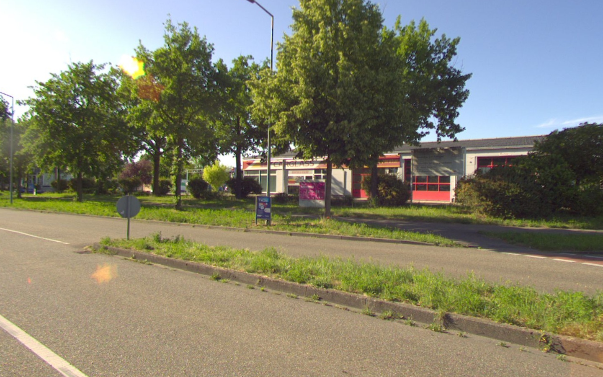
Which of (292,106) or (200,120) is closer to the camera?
(292,106)

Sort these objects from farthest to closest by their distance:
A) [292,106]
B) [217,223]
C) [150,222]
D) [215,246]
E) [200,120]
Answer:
1. [200,120]
2. [150,222]
3. [217,223]
4. [292,106]
5. [215,246]

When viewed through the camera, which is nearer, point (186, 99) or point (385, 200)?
point (186, 99)

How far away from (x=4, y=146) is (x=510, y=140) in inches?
1700

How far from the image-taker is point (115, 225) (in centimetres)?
1889

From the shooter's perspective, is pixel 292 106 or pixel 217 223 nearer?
pixel 292 106

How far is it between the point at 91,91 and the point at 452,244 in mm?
27019

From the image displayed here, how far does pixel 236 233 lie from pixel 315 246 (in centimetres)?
451

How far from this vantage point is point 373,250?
11.5 m

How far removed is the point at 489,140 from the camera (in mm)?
37705

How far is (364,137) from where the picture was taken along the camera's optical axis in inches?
548

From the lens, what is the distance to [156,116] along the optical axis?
2059cm

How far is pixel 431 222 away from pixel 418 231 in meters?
3.00

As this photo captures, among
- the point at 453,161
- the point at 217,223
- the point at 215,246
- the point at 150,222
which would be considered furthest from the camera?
the point at 453,161

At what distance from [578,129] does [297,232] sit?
15.4m

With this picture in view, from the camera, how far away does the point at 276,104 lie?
14448 millimetres

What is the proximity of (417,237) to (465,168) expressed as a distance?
35.5 feet

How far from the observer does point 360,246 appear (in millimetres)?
12261

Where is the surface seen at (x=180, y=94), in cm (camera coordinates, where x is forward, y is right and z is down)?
(2003, -578, -440)

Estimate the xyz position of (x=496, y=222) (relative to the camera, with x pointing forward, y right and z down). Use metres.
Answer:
(18.18, 8.53, 1.43)

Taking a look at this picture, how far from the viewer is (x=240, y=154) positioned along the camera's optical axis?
3167cm

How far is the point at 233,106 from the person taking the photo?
23.4 meters

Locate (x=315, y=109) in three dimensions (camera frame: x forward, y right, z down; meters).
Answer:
(14.09, 0.47, -2.60)
